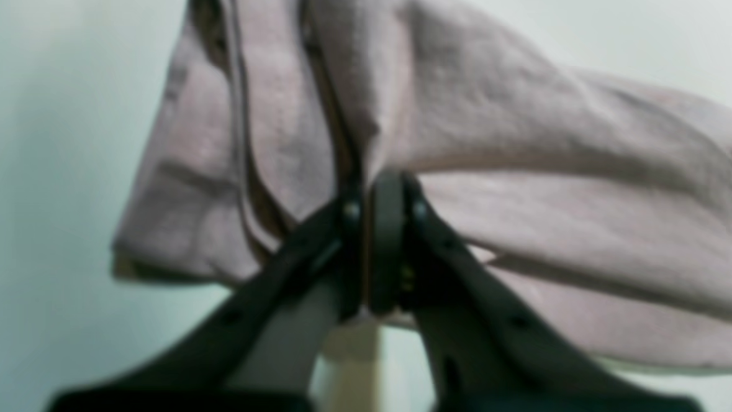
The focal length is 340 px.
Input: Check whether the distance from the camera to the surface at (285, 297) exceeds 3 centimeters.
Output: Yes
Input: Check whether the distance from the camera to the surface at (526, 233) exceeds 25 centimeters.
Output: No
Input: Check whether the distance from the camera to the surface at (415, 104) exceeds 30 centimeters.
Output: No
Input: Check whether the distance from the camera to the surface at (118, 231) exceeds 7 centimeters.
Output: Yes
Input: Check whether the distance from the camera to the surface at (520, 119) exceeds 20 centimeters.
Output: No
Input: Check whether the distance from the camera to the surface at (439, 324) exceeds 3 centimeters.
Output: Yes
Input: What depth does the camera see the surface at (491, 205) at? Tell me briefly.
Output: 13.4 centimeters.
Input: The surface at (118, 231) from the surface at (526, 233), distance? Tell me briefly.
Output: I'd say 14.8 centimeters.
